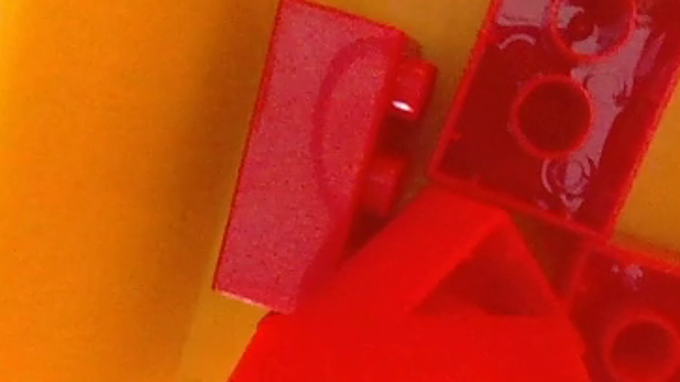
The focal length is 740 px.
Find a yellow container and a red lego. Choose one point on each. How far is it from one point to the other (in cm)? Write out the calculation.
Yellow container: at (57, 341), depth ≈ 10.2 cm
Red lego: at (347, 83), depth ≈ 11.1 cm
Offset in the image plane ≈ 5.6 cm
Depth offset = 11.1 − 10.2 = 0.9 cm
Distance = √(offset in the image plane² + depth offset²) = √(5.6² + 0.9²) = 5.7 cm
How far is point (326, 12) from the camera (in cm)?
10.8
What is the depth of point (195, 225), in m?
0.135
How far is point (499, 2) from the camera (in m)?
0.115
